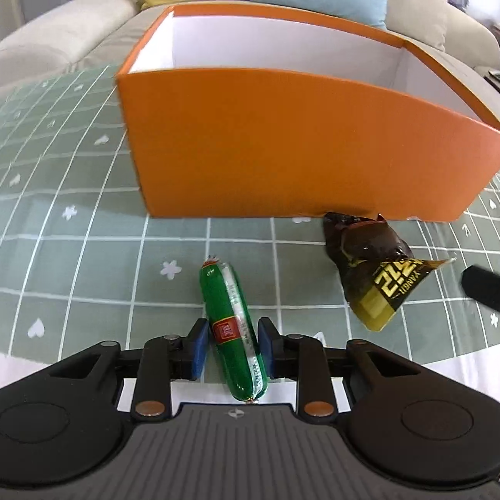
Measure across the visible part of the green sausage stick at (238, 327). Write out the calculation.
True size ≈ 2.1 cm
Endpoints: (213, 335), (252, 324)
Size in pixels = √((252 − 213)² + (335 − 324)²) = 41 px
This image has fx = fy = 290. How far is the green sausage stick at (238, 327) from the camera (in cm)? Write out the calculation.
Depth = focal length × true size ÷ size in pixels = 290 × 2.1 ÷ 41 = 14.9 cm
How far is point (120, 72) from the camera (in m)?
0.11
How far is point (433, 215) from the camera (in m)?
0.22
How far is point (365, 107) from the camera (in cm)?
12.9
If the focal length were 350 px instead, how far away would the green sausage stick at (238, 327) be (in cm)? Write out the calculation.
Depth = focal length × true size ÷ size in pixels = 350 × 2.1 ÷ 41 = 17.9 cm
